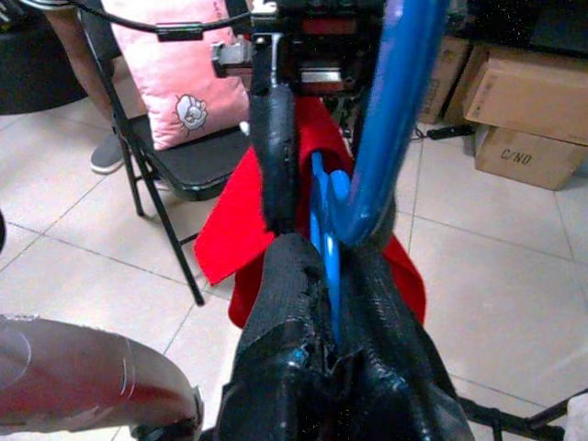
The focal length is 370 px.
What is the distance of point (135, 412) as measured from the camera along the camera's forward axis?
382 millimetres

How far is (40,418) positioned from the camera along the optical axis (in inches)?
11.49

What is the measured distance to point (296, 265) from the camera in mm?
73

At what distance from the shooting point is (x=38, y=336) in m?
0.30

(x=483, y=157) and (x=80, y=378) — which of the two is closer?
(x=80, y=378)

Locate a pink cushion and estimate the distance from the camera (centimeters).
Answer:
(175,83), 83.0 centimeters

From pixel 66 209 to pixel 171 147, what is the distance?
2.028 feet

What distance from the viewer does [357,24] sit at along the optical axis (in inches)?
5.52

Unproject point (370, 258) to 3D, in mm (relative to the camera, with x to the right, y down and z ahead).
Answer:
(15, 9, 74)

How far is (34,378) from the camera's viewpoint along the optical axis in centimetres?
28.1

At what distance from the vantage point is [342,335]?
6.3 centimetres

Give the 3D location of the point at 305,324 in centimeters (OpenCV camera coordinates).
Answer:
(0.2, 1.8, 6.0)

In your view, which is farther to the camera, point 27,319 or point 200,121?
point 200,121

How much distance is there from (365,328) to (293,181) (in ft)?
0.22

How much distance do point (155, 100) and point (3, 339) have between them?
2.229 feet

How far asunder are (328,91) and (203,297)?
980 millimetres

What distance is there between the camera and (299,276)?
69 mm

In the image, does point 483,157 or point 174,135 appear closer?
point 174,135
